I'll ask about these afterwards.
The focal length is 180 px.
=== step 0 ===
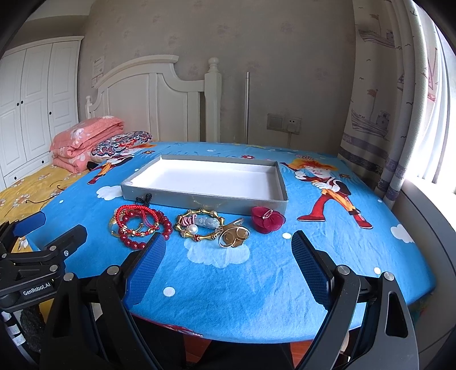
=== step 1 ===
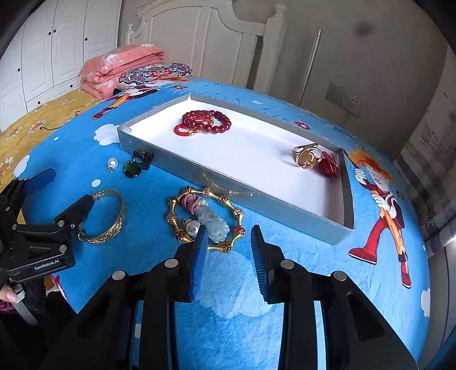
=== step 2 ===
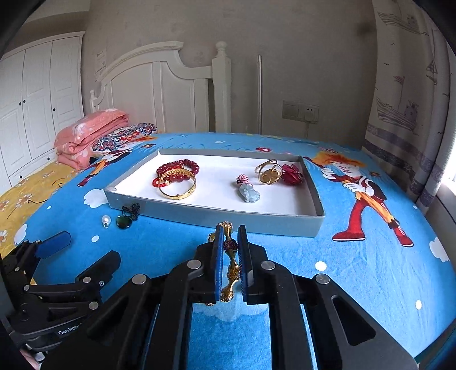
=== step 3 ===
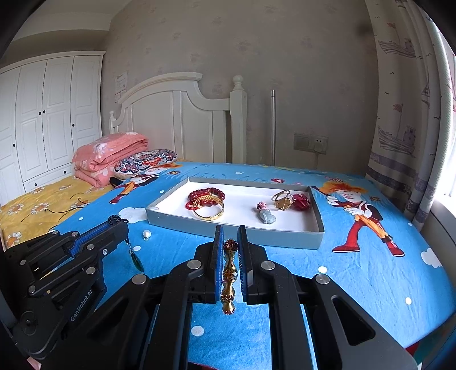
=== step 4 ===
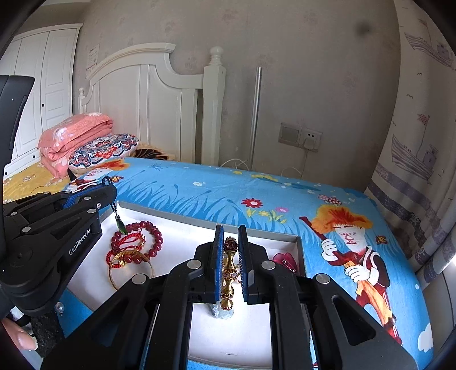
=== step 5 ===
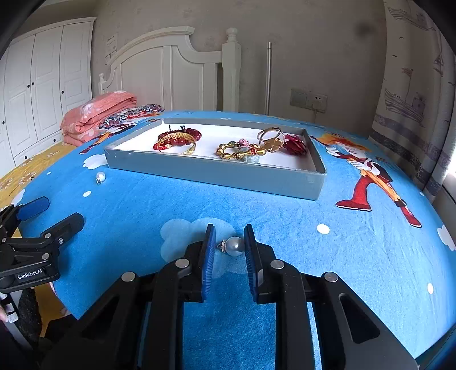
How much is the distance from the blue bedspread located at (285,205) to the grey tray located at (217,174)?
7.6 cm.
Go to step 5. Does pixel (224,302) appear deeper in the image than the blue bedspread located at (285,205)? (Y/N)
N.
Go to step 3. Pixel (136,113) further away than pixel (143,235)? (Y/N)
Y.
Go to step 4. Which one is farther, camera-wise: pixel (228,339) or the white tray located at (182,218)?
The white tray located at (182,218).
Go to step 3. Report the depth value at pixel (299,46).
64.4 cm.
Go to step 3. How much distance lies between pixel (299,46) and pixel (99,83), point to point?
232.0 cm.
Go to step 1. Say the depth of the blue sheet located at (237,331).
9.6 cm.
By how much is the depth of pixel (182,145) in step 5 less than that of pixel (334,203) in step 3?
7.1 cm.
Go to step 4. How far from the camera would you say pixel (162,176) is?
39.9 cm.
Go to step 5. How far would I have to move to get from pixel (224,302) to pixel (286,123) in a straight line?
46.6 cm.
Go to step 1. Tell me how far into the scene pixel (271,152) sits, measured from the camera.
24.6 cm.
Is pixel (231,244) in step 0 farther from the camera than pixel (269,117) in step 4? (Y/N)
N.
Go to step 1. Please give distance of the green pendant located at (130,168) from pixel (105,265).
11.4 cm.
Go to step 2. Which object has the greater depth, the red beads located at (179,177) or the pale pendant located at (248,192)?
The red beads.
